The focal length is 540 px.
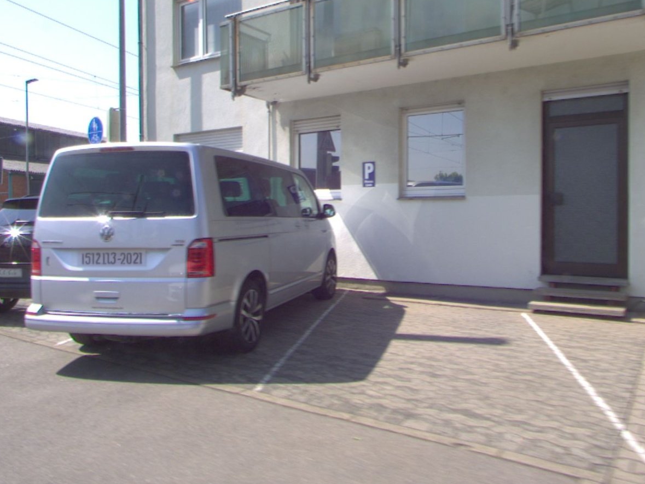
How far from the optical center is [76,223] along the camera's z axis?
4.76 m

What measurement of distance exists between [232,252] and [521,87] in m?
4.85

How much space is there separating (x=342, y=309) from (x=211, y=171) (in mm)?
3182

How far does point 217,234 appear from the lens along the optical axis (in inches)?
182

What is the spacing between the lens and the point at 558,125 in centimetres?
718

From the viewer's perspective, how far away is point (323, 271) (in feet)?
25.6

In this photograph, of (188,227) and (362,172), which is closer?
(188,227)

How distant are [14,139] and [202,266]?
42.3 metres

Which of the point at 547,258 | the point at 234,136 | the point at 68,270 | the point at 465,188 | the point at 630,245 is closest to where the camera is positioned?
the point at 68,270

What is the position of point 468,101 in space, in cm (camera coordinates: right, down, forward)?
(216, -199, 773)

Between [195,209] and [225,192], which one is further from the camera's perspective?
[225,192]

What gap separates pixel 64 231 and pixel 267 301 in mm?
2003

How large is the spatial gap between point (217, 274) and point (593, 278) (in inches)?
200

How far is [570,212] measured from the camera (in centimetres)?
717

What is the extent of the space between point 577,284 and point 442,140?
9.68 ft

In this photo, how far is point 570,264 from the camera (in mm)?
7193

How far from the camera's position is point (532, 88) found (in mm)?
7206

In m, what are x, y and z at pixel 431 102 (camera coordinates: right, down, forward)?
(1.68, -2.06, 8.08)

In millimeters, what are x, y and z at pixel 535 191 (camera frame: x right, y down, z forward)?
(2960, -664, 7247)

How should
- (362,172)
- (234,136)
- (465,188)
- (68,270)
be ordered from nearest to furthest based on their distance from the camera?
(68,270) < (465,188) < (362,172) < (234,136)

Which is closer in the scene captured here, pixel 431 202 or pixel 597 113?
pixel 597 113

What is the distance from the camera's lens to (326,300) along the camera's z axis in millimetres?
7893

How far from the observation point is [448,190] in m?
8.15
